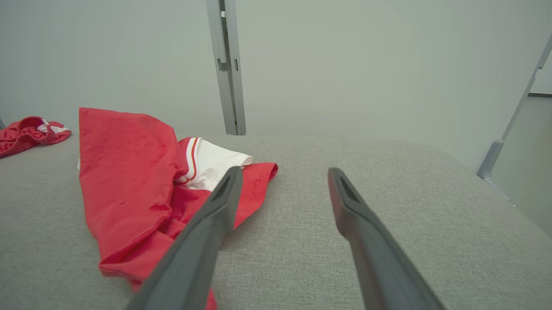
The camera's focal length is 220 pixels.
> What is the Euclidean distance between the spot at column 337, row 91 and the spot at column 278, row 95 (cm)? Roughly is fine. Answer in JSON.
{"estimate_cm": 20}
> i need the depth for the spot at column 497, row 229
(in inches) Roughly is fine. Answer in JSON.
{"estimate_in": 10}
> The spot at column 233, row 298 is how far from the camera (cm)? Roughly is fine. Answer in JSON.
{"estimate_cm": 19}
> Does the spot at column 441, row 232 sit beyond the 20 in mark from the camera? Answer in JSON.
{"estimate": false}
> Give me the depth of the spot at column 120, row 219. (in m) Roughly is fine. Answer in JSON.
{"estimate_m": 0.22}
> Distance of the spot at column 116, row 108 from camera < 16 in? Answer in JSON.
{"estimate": false}
